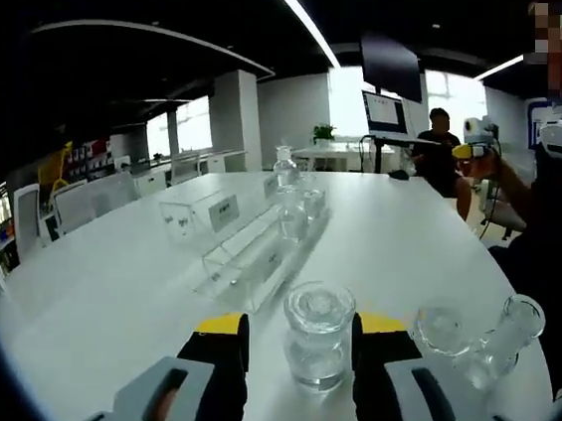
Question: What's the depth of the rack seen at 258,253 in this frame? A rough figure will do.
Answer: approximately 24 cm

Question: I'm trying to figure out if the point at 292,178 or the white table seen at 421,238 is closer to the camera. Which?
Answer: the white table seen at 421,238

Question: What's the camera depth reading for the point at 271,286? A rough figure will do.
Answer: approximately 24 cm

Question: How distant is the point at 148,235 from the white table seen at 421,238? A rough figure will do.
Answer: approximately 59 cm

Question: What depth would a depth sensor at the camera report for the point at 148,235? A rough figure will do.
Answer: approximately 44 cm

